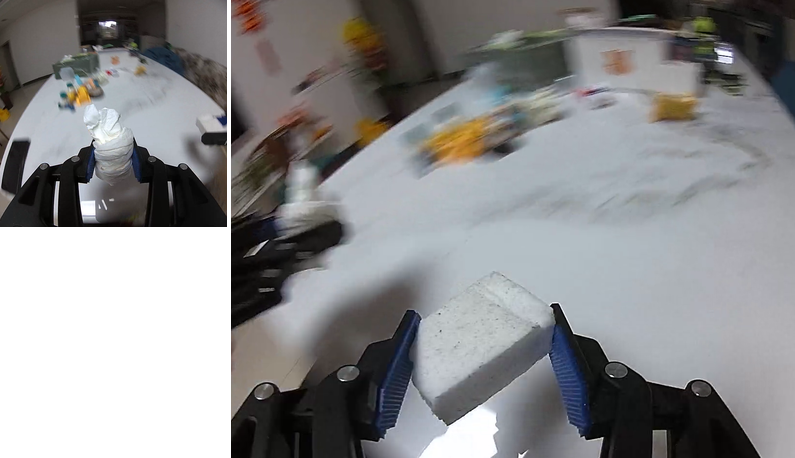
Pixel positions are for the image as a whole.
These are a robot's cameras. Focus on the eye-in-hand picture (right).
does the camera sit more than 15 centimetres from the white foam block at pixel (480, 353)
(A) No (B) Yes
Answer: A
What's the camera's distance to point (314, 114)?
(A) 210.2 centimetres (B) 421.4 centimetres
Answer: A
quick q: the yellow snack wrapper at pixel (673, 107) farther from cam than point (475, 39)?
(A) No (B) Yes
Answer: A
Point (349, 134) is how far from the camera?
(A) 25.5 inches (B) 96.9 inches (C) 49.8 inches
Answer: B
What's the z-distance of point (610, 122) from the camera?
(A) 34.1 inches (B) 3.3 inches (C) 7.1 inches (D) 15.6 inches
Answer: D
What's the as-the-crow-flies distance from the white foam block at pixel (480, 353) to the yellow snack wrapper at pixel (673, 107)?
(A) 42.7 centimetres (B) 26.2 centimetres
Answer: A
